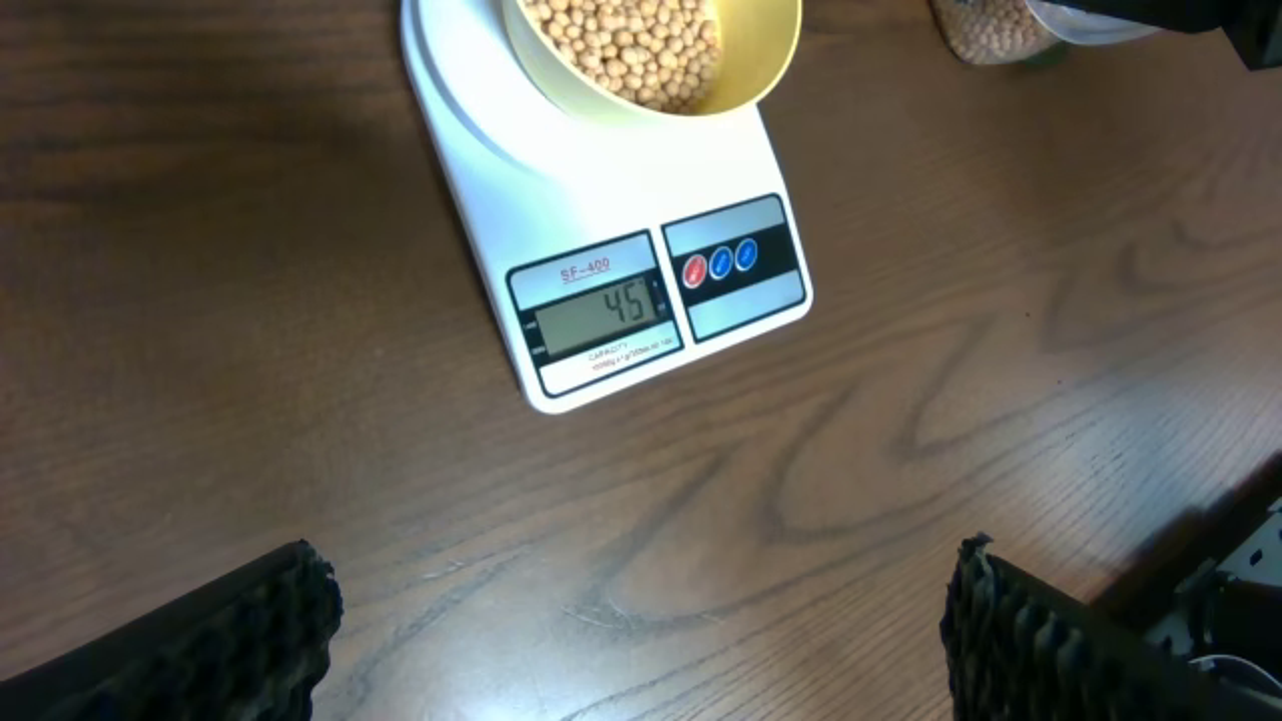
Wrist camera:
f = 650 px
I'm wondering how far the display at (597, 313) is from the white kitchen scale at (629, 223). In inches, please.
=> The Euclidean distance from the white kitchen scale at (629, 223) to the display at (597, 313) measures 1.7 in.
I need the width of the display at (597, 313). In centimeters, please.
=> A gripper closing on the display at (597, 313) needs an opening of about 2.1 cm.
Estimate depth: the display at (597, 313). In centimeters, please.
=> Seen from the camera, the display at (597, 313) lies at a depth of 27.6 cm.
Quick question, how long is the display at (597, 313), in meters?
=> The span of the display at (597, 313) along its longest direction is 0.049 m.
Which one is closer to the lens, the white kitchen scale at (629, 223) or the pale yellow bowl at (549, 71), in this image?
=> Comparing the white kitchen scale at (629, 223) with the pale yellow bowl at (549, 71), the nearer to the camera is the pale yellow bowl.
